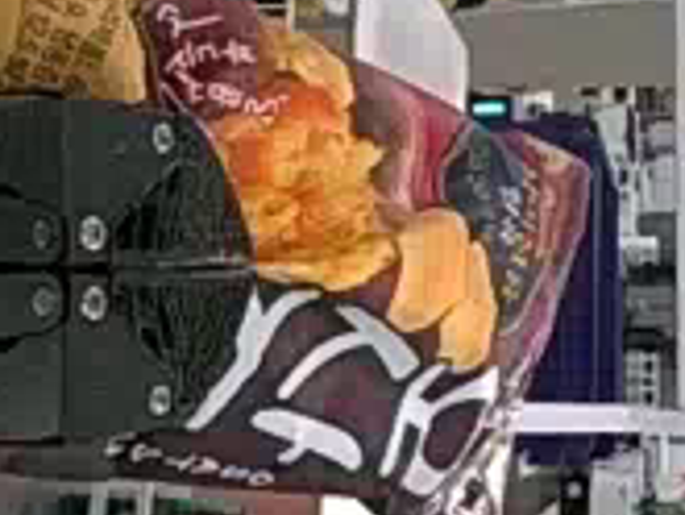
Which is the more distant of the surface at (x=541, y=31) and the surface at (x=413, y=64)?
Answer:
the surface at (x=541, y=31)
What distance is the surface at (x=35, y=512) from the camera at in cm?
Answer:
roughly 193 centimeters
Check whether the surface at (x=678, y=500) lies at a greater depth than the surface at (x=487, y=2).
Answer:
yes
Checking: how far is the surface at (x=512, y=26) from my camera right now in cm?
Answer:
roughly 247 centimeters
The surface at (x=413, y=64) to the surface at (x=512, y=26), how far in cm?
Answer:
roughly 99 centimeters
